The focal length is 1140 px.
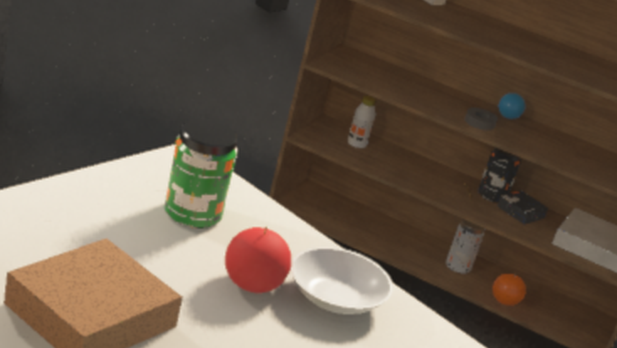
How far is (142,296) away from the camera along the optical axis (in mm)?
1187

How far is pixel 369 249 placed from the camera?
2.667 meters

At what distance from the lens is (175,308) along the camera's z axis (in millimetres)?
1205

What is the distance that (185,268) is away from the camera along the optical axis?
4.356 feet

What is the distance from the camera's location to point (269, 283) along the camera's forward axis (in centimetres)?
128.5

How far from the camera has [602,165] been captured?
2450mm

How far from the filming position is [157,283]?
121.5 cm

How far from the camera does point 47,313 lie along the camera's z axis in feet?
3.738
